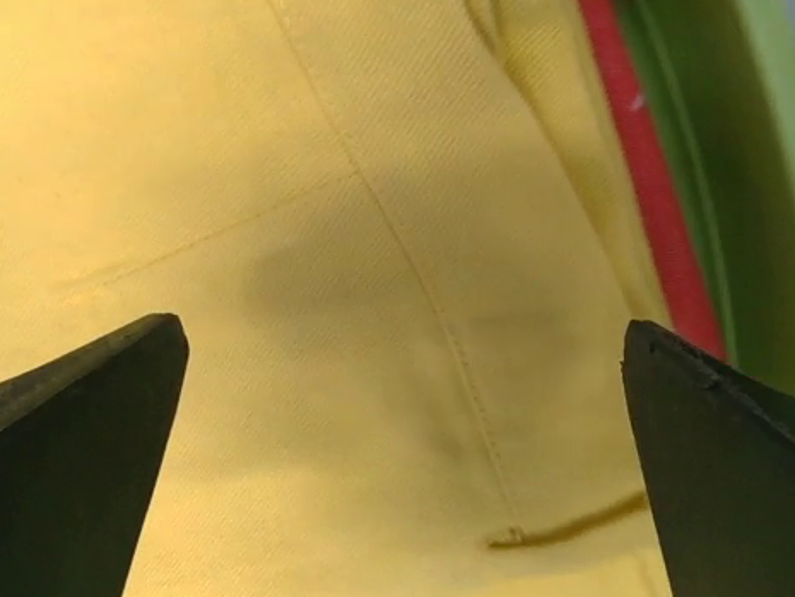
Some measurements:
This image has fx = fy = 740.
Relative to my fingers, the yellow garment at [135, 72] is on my left.
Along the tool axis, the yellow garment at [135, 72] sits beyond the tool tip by 2.0 in.
